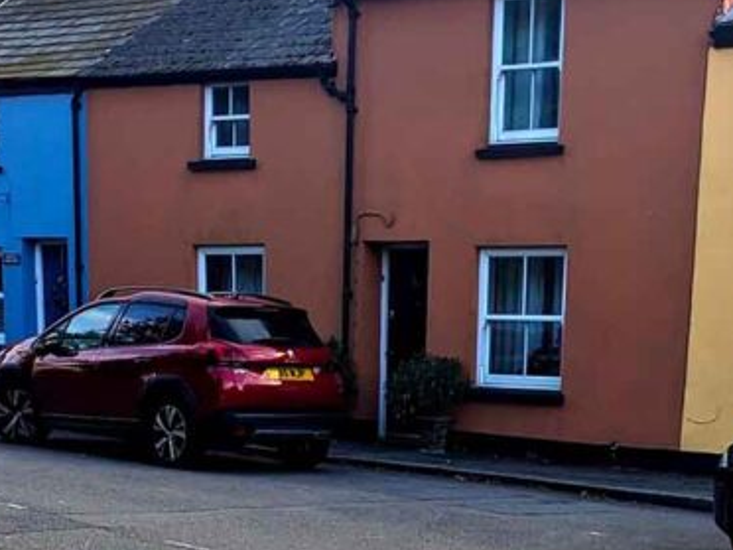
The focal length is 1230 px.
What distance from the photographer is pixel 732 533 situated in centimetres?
856

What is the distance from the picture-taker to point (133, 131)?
17395 millimetres

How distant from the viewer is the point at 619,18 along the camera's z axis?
12900 millimetres

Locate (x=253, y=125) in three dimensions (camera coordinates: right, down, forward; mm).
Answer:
(-1491, -1975, 16136)

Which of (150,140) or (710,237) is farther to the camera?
(150,140)

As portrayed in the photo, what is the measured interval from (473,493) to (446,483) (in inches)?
28.0

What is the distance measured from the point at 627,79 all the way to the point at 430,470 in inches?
182

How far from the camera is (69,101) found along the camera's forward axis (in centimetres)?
1805

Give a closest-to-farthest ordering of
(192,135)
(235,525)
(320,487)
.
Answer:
(235,525) → (320,487) → (192,135)

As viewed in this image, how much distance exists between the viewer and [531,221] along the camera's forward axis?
13677mm

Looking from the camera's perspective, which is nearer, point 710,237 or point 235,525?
point 235,525

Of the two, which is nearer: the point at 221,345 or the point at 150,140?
the point at 221,345

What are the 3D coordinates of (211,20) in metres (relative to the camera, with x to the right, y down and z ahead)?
(-2.25, -3.70, 17.75)

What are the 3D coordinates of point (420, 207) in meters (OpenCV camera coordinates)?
(0.65, -0.80, 14.55)

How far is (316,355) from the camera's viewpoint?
12.4m

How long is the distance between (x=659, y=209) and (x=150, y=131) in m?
7.65

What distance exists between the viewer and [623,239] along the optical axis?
42.7ft

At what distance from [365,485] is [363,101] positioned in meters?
5.17

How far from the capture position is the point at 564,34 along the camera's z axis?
13.3 meters

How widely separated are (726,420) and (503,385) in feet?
8.92

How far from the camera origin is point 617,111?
511 inches

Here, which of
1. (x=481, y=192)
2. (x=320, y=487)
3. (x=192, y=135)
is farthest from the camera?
(x=192, y=135)

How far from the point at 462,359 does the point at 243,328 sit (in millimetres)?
3154
